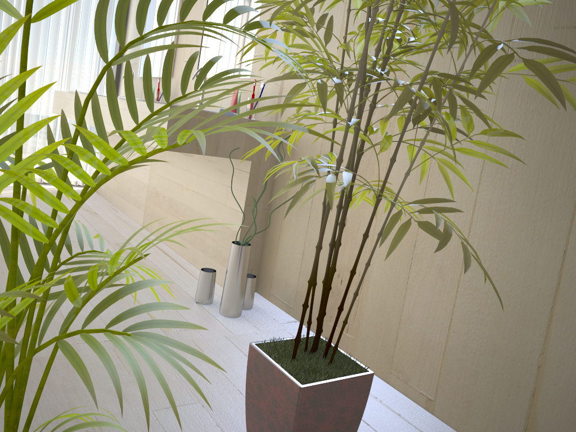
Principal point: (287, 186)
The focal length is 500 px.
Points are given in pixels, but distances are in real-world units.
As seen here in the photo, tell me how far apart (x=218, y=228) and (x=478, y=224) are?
1.29 m

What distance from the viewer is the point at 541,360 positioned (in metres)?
1.22

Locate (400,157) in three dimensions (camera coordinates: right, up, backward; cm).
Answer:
(37, 9, -164)

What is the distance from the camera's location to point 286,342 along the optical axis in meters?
1.13

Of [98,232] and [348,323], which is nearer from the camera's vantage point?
[348,323]

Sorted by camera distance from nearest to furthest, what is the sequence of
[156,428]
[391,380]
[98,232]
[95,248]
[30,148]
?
1. [156,428]
2. [391,380]
3. [95,248]
4. [98,232]
5. [30,148]

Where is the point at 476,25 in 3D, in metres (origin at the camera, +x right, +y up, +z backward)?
(0.40, 0.34, -1.05)

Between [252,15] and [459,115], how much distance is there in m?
1.41

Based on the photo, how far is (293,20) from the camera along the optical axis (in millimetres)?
1112

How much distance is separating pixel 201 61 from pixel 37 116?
67.2 inches

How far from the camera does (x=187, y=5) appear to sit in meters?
0.74

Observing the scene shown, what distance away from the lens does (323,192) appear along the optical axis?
76.9 inches

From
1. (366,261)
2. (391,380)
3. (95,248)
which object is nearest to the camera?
(391,380)

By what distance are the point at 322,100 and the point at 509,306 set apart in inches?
31.5

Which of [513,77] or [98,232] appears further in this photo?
[98,232]

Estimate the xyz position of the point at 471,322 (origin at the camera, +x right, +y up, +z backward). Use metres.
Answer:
(0.51, -0.38, -1.39)

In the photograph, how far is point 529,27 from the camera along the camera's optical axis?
131 cm

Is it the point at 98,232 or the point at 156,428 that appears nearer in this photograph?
the point at 156,428

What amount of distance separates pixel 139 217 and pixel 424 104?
275cm

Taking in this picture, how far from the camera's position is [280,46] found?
2.27 metres

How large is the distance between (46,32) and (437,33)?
3677 mm

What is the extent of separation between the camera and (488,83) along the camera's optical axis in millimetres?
745

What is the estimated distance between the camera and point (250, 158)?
7.04ft
